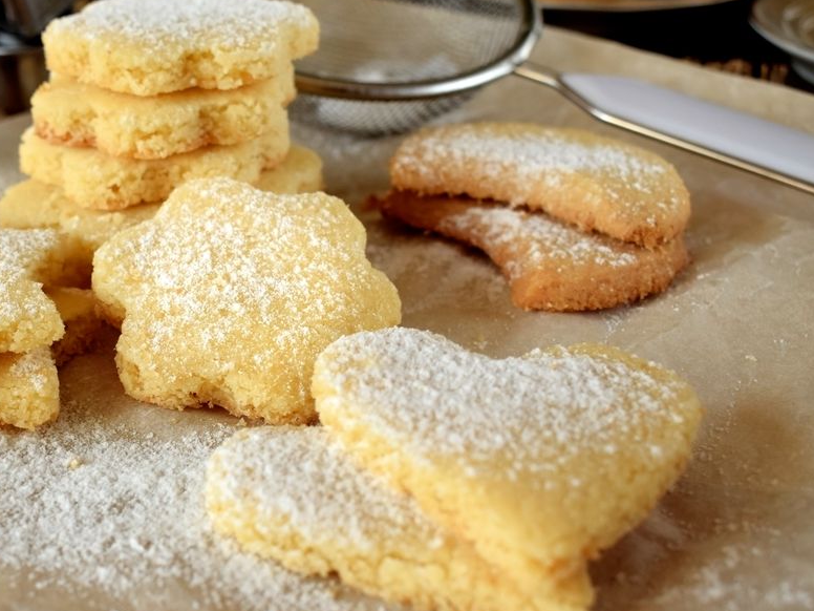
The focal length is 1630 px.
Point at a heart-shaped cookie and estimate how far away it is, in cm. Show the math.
Position in the image: (510, 441)
Edges: (314, 395), (676, 475)
Apparent span = √((676 − 314)² + (475 − 395)²) = 371 px
Physical span ≈ 5.8 cm
Distance = focal length × physical span / apparent span = 1630 × 5.8 / 371 = 25.5 cm
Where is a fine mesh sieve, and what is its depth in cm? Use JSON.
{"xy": [369, 7], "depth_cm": 44.9}
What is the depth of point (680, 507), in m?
0.266
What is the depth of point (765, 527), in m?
0.260
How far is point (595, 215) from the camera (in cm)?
32.0
